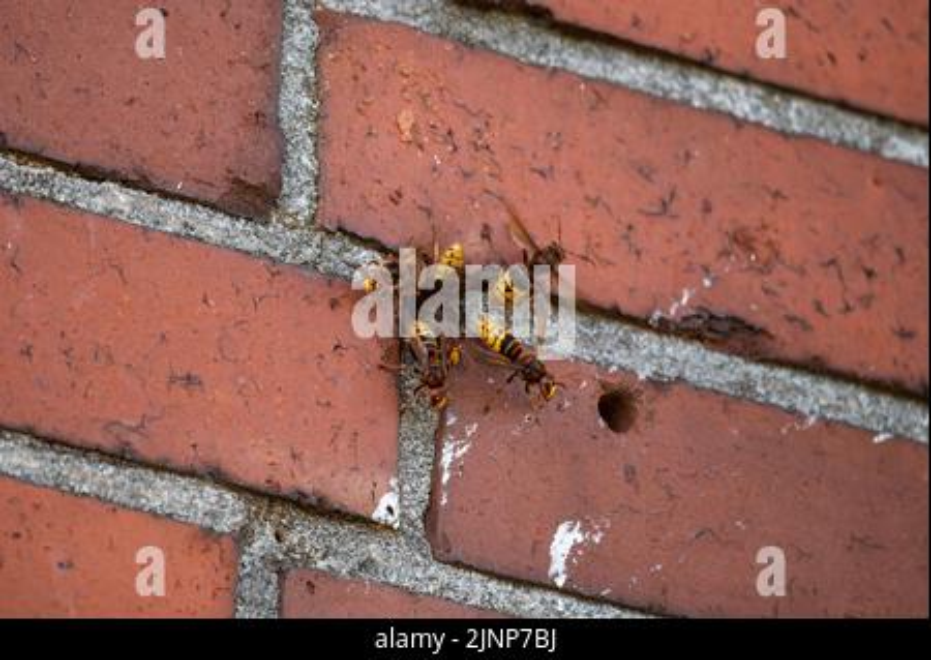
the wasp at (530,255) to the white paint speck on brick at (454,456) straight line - 2.5 inches
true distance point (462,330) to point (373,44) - 3.5 inches
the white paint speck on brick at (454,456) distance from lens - 27.4 inches
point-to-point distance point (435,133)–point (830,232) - 5.2 inches
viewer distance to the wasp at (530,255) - 27.6 inches
